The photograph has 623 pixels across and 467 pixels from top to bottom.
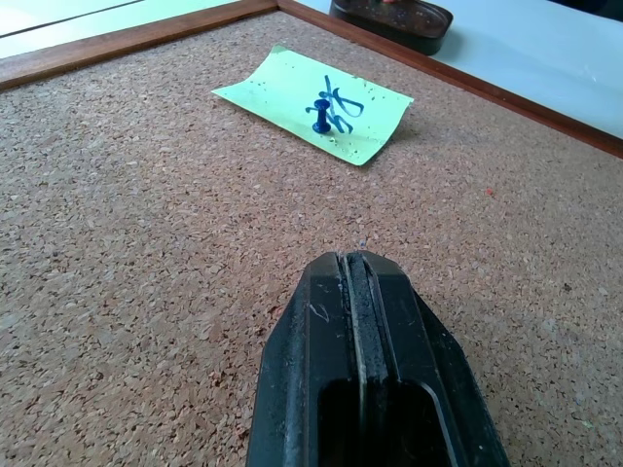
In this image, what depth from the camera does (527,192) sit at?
16.4 centimetres

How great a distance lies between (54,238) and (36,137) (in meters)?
0.050

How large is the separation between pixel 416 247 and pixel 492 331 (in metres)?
0.035

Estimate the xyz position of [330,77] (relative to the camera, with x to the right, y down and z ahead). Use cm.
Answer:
(1.0, -8.2, 19.5)

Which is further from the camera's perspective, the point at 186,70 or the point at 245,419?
the point at 186,70

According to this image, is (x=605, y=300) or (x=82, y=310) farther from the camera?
(x=605, y=300)

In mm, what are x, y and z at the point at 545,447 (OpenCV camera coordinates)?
(57, 52, 92)

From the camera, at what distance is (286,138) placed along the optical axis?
158 mm

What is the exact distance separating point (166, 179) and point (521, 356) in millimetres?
123

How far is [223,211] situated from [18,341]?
63 millimetres

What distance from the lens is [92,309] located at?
0.094 meters

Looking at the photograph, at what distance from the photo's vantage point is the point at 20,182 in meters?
0.117

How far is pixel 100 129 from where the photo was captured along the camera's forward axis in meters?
0.140

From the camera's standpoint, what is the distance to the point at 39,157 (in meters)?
0.126

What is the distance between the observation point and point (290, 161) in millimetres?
148

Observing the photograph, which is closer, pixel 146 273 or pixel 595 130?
pixel 146 273

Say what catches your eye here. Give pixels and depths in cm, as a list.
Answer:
- blue pushpin (319, 118): 16.3 cm
- tray (394, 17): 28.8 cm

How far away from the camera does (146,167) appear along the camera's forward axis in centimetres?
13.1
